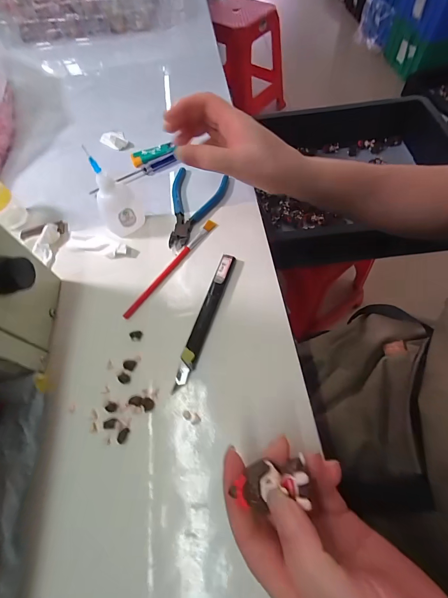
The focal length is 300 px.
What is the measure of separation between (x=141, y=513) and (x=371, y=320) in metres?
0.338

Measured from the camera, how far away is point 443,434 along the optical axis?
0.242 m

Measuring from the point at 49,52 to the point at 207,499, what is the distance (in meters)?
0.860

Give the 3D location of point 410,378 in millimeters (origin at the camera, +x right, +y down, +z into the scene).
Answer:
(205, 82, 344)

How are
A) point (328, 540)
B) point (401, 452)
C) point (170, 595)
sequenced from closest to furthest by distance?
1. point (328, 540)
2. point (170, 595)
3. point (401, 452)

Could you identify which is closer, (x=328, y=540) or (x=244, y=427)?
(x=328, y=540)

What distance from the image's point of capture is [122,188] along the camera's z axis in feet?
1.034

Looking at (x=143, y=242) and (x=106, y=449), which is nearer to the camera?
(x=106, y=449)

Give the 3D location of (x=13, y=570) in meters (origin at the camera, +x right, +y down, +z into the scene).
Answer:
(-0.141, 0.176, 0.234)

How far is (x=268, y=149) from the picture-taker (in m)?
0.268

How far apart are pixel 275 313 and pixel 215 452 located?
13.0 cm

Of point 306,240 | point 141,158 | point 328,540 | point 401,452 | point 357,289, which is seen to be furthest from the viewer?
point 357,289

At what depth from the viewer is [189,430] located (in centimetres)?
26.9

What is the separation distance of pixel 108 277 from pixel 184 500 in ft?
0.713

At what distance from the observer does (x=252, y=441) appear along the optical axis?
0.260 m

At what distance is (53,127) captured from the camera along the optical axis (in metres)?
0.464

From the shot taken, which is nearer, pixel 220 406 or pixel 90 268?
pixel 220 406

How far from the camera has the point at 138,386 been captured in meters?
0.285

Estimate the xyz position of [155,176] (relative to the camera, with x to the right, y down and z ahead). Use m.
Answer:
(-0.095, -0.175, 0.400)

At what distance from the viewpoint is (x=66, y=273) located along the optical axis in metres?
0.343

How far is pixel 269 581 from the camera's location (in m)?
0.185

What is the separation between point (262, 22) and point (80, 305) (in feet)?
4.880

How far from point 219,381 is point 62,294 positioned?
0.198m
